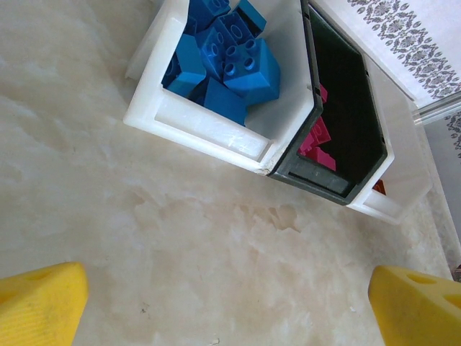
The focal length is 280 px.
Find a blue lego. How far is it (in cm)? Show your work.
Location: (252, 68)
Opposite edges: (244, 45), (258, 102)
Apparent span = sqrt((258 - 244)^2 + (102 - 45)^2) = 59 px
Real span ≈ 4.7 cm
Distance from the camera = focal length * real span / apparent span = 280 * 4.7 / 59 = 22.3 cm
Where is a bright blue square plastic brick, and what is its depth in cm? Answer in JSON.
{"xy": [207, 14], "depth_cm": 23.6}
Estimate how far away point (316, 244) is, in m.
0.293
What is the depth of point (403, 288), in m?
0.078
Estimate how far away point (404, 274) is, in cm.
8.2
